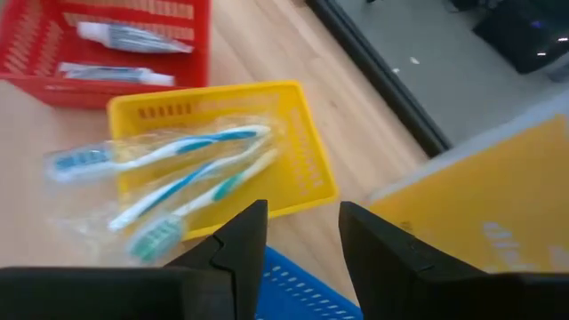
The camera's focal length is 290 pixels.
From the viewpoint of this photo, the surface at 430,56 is 176.6 cm away.
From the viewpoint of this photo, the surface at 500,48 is 193.7 cm away.
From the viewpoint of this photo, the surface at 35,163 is 23.3 cm away.
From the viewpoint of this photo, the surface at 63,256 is 21.4 cm away.
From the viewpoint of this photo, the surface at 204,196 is 20.4 cm away.
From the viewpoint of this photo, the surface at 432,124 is 33.2 cm away.
